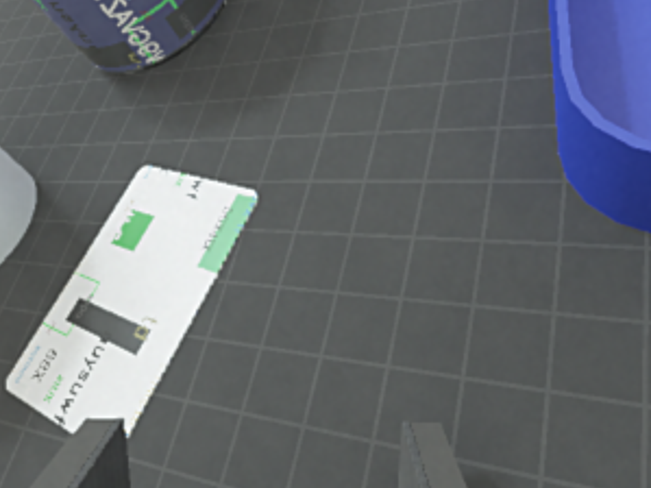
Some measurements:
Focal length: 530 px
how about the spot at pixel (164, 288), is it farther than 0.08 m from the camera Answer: yes
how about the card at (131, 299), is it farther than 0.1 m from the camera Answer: yes
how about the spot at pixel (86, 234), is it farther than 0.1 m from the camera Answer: yes
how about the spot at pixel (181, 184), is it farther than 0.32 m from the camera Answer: no
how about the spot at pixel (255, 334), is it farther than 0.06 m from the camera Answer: yes
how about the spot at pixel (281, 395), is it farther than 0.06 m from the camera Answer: yes
